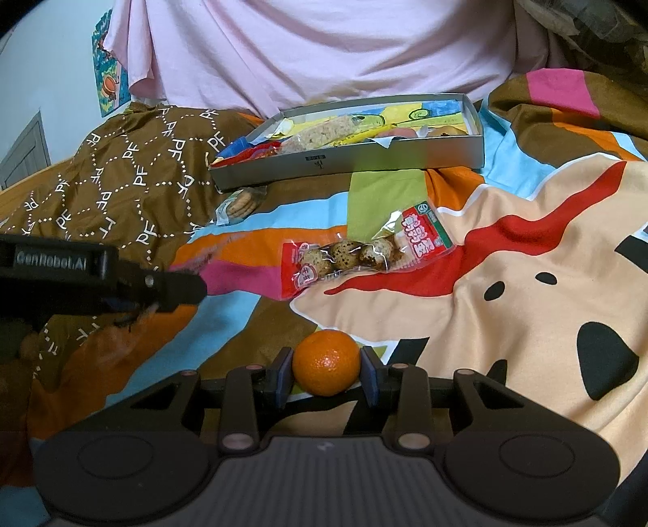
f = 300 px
Find which of the spot at pixel <375, 112> and the spot at pixel <102, 209> lies farther from the camera.
The spot at pixel <375, 112>.
Find which of the spot at pixel <210, 151> and the spot at pixel <519, 144> lies farther from the camera.
The spot at pixel <210, 151>.
Find which of the spot at pixel <122, 140> and the spot at pixel <169, 58> lies farther from the camera.
The spot at pixel <169, 58>.
What depth would a depth sensor at the camera report for the spot at pixel <150, 199>?
33.0 cm.
Please give distance of the spot at pixel <169, 58> from the spot at pixel <210, 151>.
36.0 cm.
